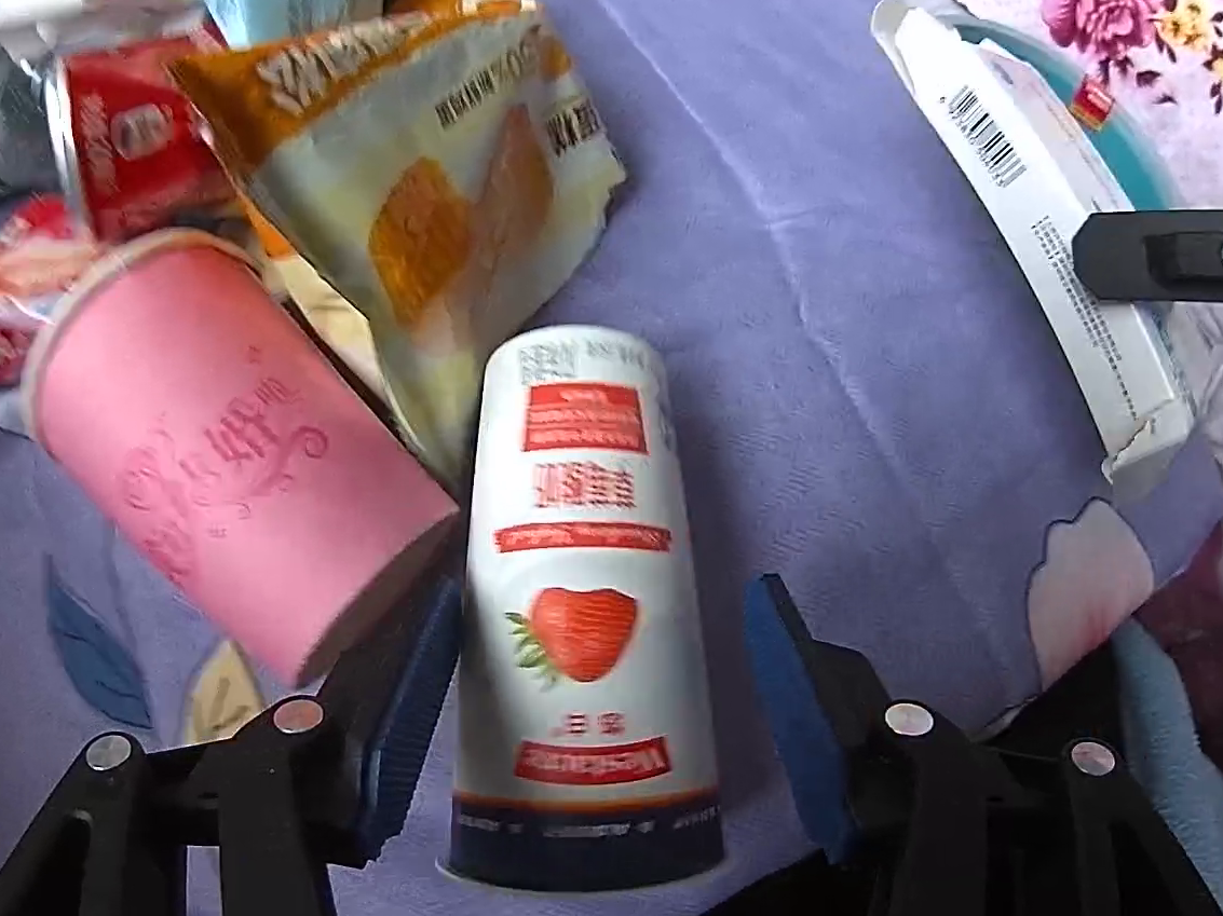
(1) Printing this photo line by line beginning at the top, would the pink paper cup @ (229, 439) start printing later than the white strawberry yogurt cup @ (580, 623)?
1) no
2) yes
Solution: 1)
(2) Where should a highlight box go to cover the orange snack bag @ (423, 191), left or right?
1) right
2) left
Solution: 2)
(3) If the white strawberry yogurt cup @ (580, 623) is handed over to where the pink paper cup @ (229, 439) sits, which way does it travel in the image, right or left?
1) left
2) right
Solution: 1)
